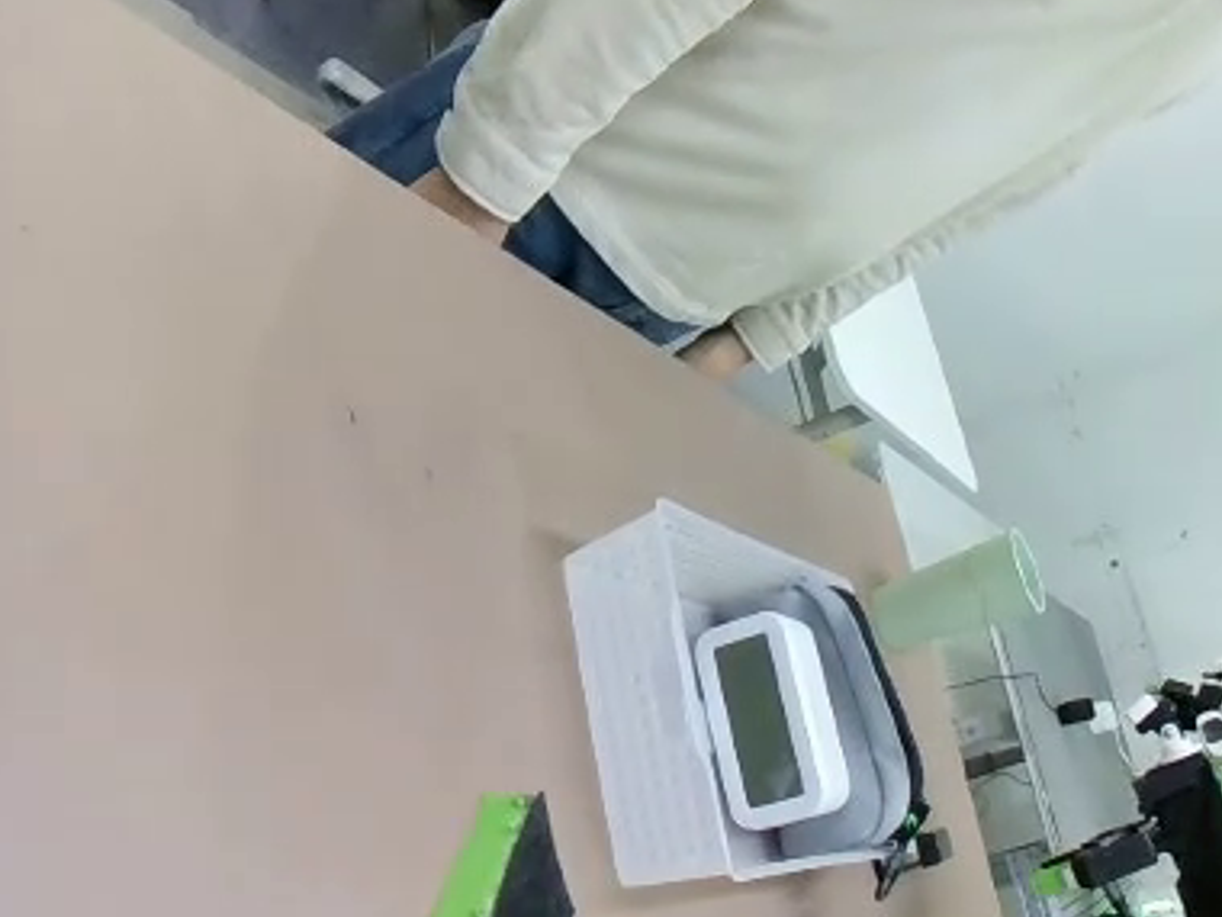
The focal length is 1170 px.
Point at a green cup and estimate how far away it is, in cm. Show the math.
Position in the image: (963, 590)
Opposite edges: (940, 561), (972, 638)
Size in pixels = √((972 - 940)² + (638 - 561)²) = 83 px
True size ≈ 8.2 cm
Depth = focal length × true size / size in pixels = 1170 × 8.2 / 83 = 115.6 cm
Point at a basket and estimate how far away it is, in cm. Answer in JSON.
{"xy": [619, 722], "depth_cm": 62.0}
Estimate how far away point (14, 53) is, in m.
0.394
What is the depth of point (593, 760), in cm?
62.0
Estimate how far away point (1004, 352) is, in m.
4.021
